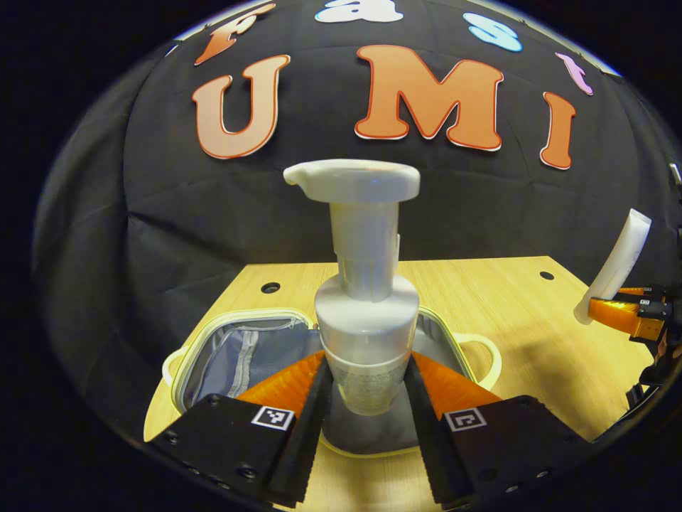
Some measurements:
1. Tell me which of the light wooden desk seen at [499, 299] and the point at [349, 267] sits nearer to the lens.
The point at [349, 267].
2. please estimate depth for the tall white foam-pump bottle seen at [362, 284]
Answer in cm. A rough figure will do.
8 cm.
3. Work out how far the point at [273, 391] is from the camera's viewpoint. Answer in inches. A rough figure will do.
4 in.
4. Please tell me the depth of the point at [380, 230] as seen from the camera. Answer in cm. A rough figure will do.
7 cm.
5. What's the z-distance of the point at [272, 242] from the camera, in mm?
657 mm.
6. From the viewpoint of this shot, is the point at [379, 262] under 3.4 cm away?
Nope.
